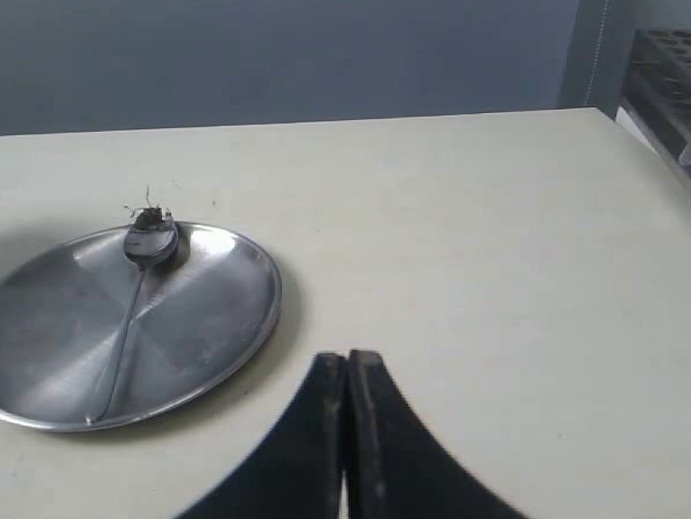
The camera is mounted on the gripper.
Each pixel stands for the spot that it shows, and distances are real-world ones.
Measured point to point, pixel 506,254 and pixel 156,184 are 333 millimetres apart.
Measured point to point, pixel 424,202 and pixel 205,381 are 271 millimetres apart.
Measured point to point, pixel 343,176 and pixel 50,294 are 276 millimetres apart.
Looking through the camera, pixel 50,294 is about 408 millimetres away.
